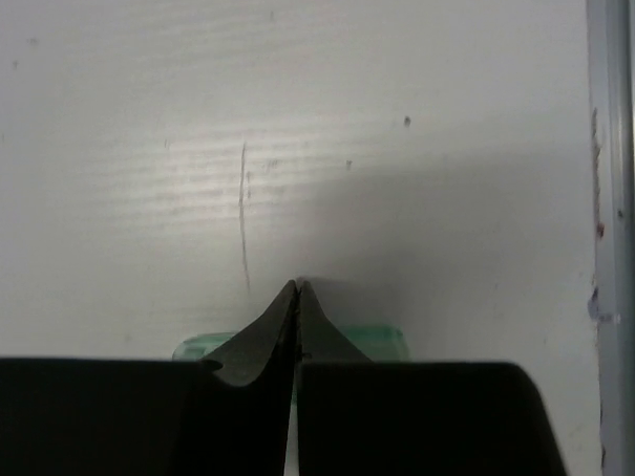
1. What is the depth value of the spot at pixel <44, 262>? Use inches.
6 in
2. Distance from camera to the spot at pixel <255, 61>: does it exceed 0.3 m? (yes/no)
No
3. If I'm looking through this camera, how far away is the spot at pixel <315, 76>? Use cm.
14 cm
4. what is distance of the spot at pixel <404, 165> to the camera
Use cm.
14 cm
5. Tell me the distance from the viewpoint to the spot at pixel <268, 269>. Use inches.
6 in
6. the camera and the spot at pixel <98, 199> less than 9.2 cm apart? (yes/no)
No
